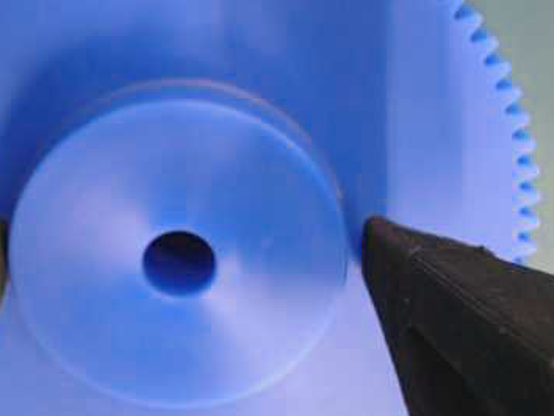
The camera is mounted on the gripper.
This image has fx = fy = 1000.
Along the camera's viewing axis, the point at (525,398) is 10 centimeters out.
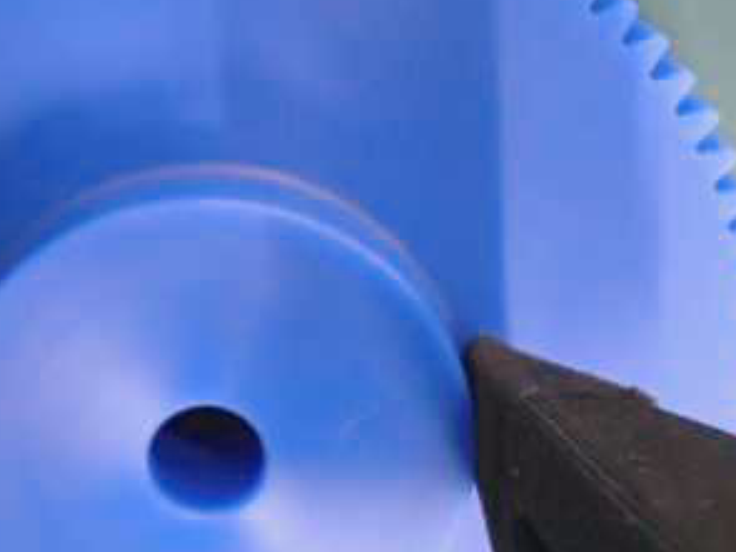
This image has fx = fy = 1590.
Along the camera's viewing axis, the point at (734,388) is 17 centimeters out.
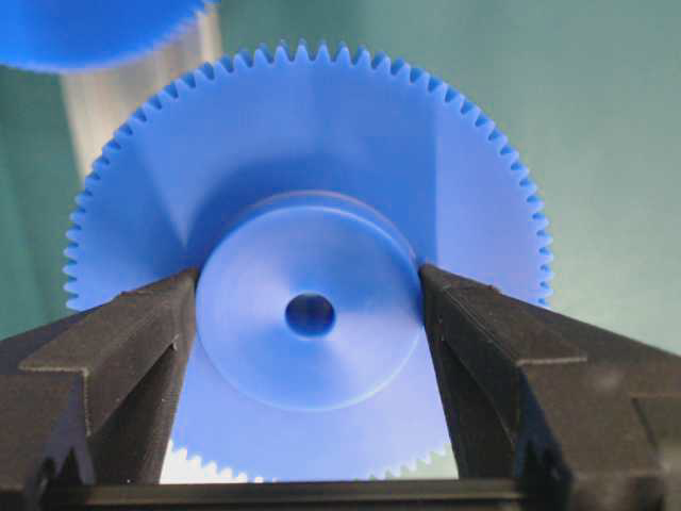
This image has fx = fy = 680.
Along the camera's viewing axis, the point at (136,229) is 16 centimeters out.
